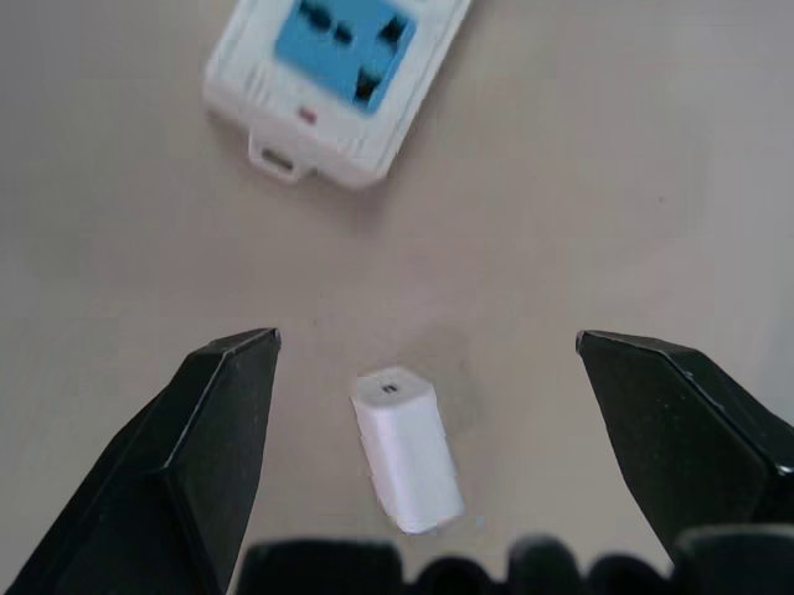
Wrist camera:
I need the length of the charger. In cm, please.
6 cm

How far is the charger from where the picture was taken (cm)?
17 cm

